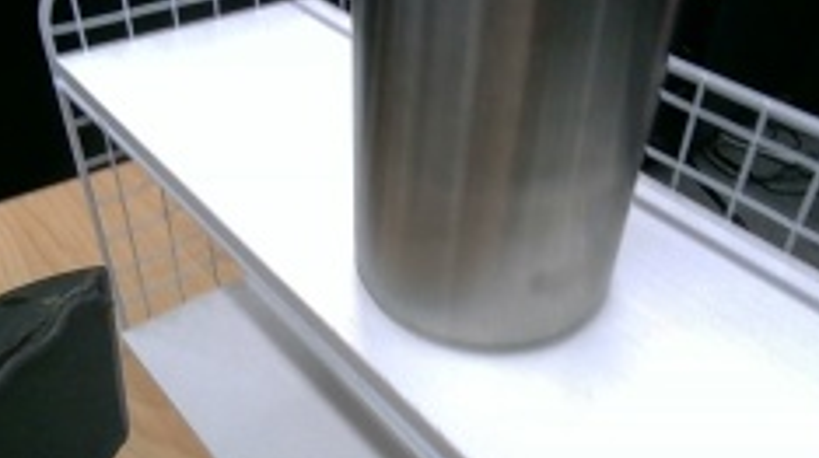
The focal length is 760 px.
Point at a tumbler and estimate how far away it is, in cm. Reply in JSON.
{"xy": [509, 75], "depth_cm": 17.5}
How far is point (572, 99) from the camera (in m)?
0.18
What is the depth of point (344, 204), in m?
0.28
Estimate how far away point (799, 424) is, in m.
0.21
